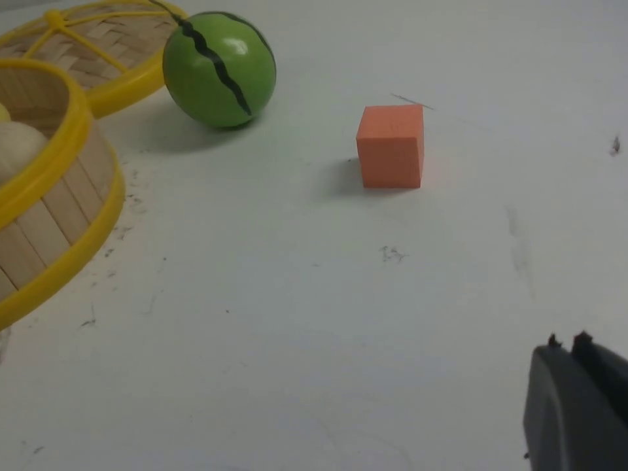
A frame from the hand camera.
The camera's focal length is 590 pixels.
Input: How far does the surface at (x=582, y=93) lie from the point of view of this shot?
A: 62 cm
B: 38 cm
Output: B: 38 cm
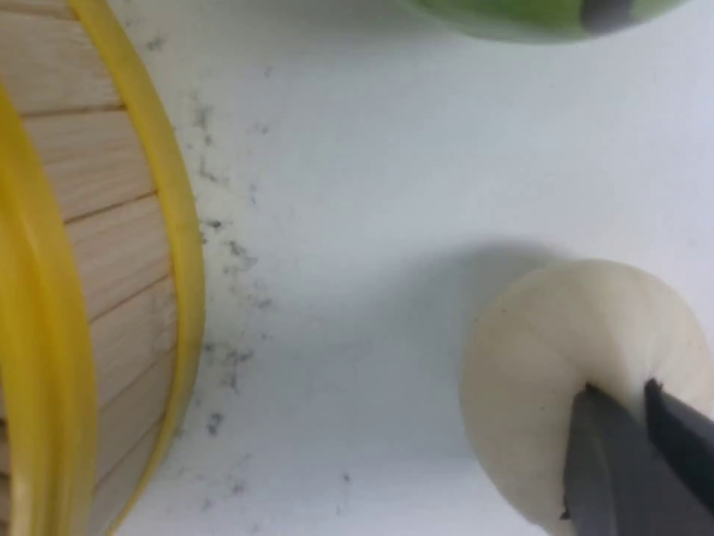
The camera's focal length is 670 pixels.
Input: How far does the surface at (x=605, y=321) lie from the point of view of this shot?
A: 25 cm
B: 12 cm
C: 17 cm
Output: B: 12 cm
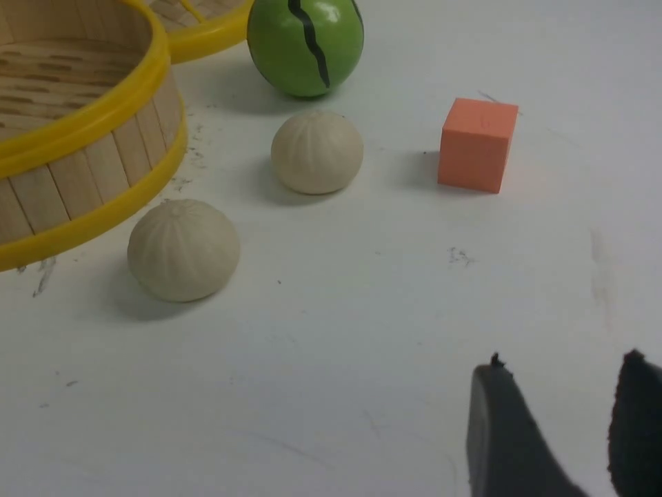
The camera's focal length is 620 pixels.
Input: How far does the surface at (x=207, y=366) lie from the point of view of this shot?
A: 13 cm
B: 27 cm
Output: B: 27 cm
